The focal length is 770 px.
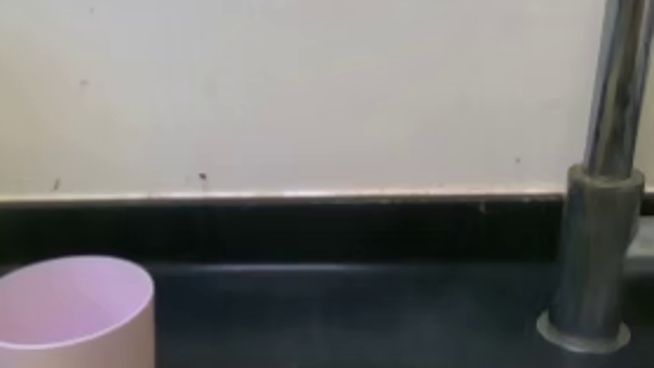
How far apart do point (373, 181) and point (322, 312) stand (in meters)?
0.097

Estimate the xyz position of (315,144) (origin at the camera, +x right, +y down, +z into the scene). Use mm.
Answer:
(-8, -24, 488)

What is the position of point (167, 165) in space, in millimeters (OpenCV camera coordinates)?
(-103, -11, 494)

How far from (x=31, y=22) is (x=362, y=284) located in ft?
0.837

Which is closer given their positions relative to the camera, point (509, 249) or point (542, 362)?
point (542, 362)

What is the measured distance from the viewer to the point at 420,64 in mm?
470

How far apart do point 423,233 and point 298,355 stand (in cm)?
13.0

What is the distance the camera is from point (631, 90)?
1.209 ft

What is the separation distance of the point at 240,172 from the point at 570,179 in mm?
205

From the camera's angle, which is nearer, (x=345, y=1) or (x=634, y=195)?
(x=634, y=195)

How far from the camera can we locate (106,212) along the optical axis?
492mm

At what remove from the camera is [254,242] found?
0.496 meters

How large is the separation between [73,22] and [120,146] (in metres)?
0.080

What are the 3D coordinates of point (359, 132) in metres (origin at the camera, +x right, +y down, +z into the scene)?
(0.020, -0.031, 0.485)

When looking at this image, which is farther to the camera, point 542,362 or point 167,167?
point 167,167

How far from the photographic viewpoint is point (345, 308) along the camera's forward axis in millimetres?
450

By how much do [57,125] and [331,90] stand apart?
175 millimetres

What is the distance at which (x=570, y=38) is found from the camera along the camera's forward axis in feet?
1.524

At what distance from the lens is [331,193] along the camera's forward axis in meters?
0.495

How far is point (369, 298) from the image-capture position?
458mm

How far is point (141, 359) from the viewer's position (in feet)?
1.016
